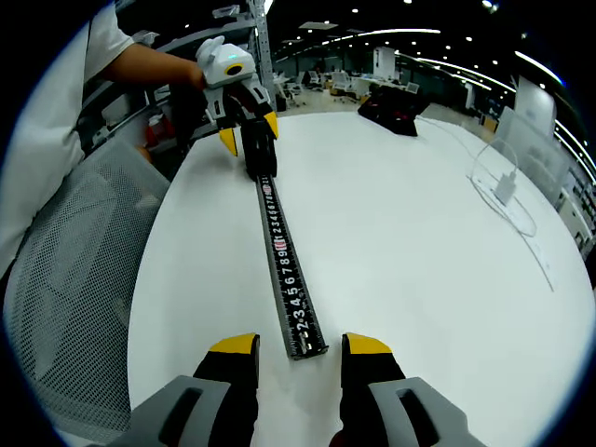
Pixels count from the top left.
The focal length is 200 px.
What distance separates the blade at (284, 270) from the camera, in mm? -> 164 mm
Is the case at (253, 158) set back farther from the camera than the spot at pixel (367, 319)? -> yes
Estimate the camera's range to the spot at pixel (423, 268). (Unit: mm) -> 167 mm
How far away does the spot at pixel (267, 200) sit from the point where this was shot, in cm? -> 23.2 cm
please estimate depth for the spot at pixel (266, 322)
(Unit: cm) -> 14.6 cm
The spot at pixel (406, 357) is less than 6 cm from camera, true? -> no
